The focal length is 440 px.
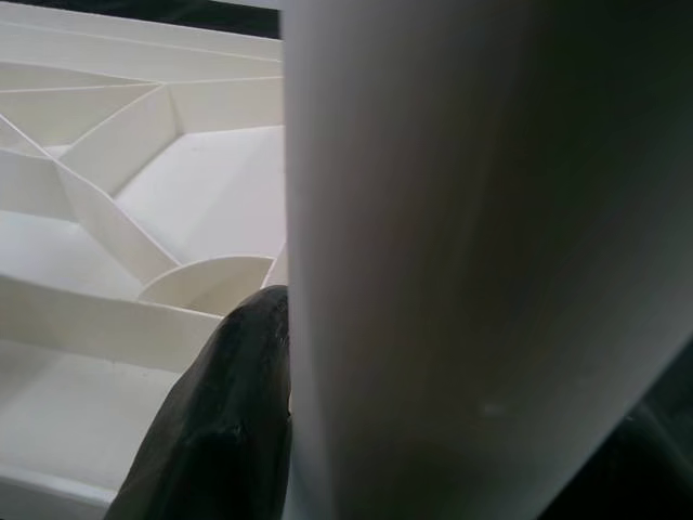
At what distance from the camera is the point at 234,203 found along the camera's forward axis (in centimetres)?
22.7

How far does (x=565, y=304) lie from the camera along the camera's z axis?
0.052 meters

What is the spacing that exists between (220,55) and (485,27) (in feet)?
1.084

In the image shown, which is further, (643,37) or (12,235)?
(12,235)

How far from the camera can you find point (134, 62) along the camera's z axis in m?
0.331

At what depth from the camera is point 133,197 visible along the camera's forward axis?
22.6 cm

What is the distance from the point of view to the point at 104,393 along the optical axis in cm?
15.3

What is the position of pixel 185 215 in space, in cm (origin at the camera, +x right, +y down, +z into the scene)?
(-7.9, -2.0, 21.6)

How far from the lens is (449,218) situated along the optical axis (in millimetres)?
49

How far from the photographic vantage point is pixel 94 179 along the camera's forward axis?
0.719 feet

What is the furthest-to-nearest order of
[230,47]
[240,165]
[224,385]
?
[230,47] > [240,165] > [224,385]

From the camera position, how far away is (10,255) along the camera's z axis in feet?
0.643

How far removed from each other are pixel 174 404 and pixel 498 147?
0.054m

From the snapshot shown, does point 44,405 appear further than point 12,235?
No

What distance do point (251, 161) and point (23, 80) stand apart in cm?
16.5

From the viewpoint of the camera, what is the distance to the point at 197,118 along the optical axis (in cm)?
28.4

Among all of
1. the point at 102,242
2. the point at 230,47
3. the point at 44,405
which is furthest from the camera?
the point at 230,47

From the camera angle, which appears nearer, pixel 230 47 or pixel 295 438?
pixel 295 438

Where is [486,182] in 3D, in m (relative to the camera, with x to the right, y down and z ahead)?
(0.015, -0.008, 0.046)

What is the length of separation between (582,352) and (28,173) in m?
0.238

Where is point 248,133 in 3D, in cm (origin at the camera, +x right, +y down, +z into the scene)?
(-6.5, -8.1, 29.3)

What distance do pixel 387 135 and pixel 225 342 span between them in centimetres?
4.1

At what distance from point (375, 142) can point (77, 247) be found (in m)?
0.201
